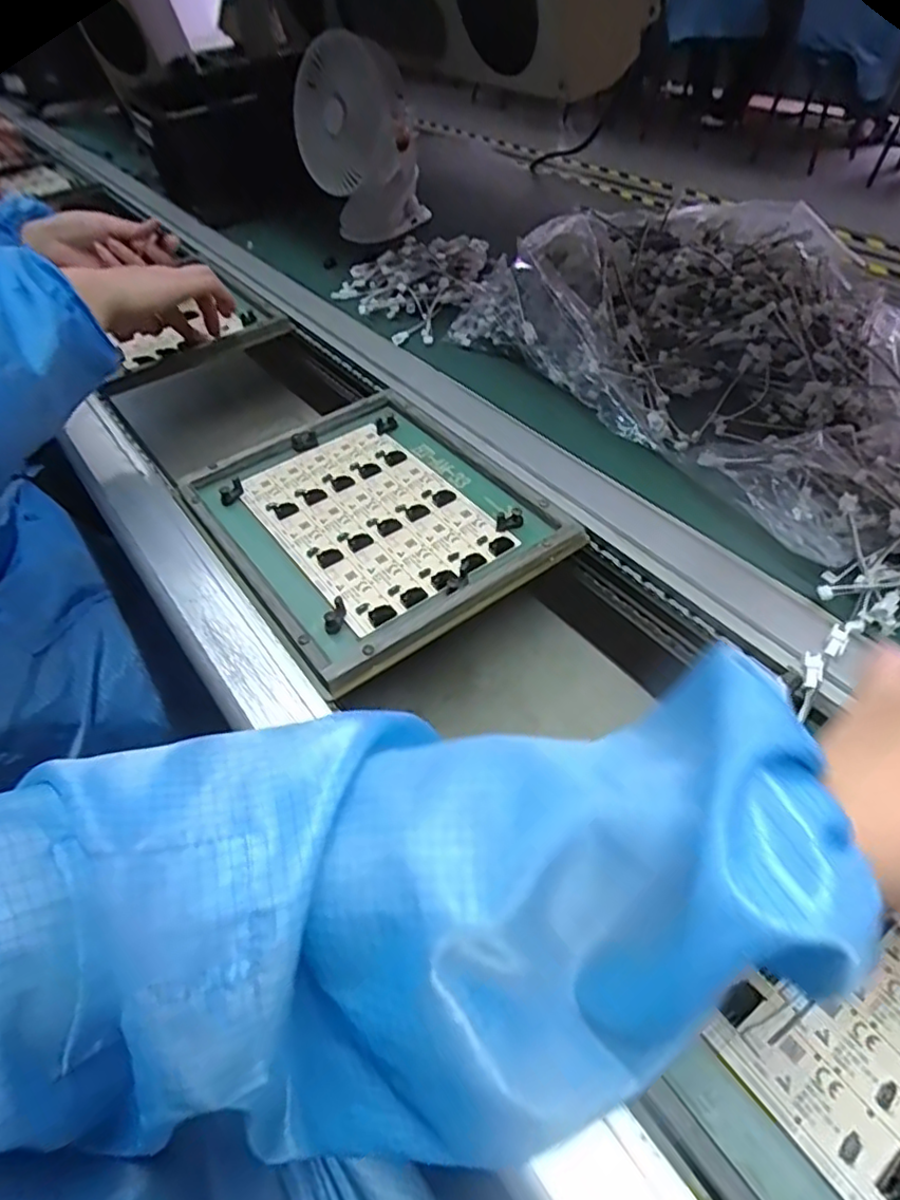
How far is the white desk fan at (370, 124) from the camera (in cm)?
76.4
